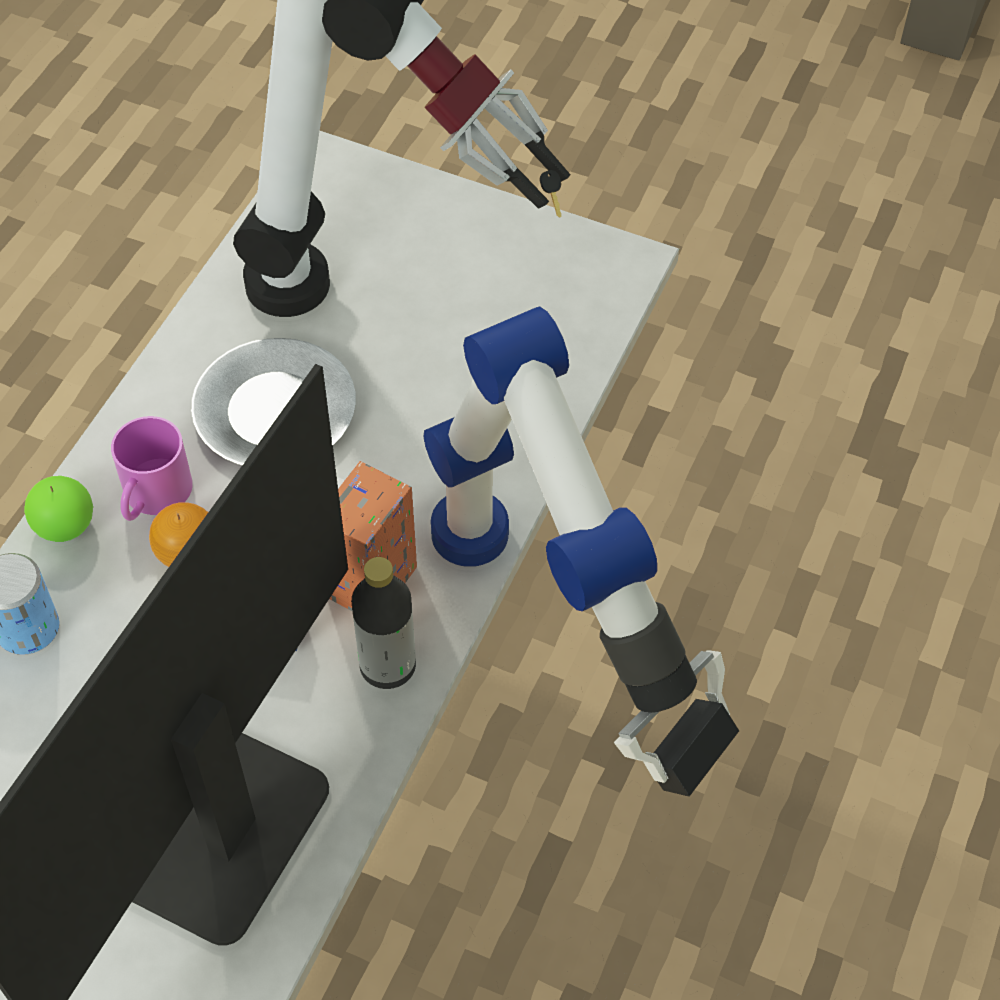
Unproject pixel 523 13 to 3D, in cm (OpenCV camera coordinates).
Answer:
(5.3, -110.0, 392.8)

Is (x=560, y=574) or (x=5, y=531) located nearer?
(x=560, y=574)

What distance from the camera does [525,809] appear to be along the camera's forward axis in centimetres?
284.1

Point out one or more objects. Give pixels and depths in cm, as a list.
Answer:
- can (25, 606): 192.6 cm
- bottle (383, 626): 186.5 cm

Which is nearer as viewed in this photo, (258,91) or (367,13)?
(367,13)

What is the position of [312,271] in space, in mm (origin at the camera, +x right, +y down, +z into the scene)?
(-247, -301, 2289)

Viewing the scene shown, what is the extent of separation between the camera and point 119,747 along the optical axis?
5.044 feet

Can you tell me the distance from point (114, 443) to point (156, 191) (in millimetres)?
1667

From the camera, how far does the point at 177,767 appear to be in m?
1.685

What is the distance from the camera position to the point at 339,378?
2214 millimetres

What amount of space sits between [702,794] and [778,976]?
1.050 feet

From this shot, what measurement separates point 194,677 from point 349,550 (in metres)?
0.330

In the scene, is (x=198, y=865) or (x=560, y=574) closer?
(x=560, y=574)

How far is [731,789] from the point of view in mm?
2863

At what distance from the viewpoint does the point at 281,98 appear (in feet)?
6.494

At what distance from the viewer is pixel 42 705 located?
1.968 m

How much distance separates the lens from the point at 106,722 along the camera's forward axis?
4.893 ft

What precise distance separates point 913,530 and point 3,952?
2.068 m
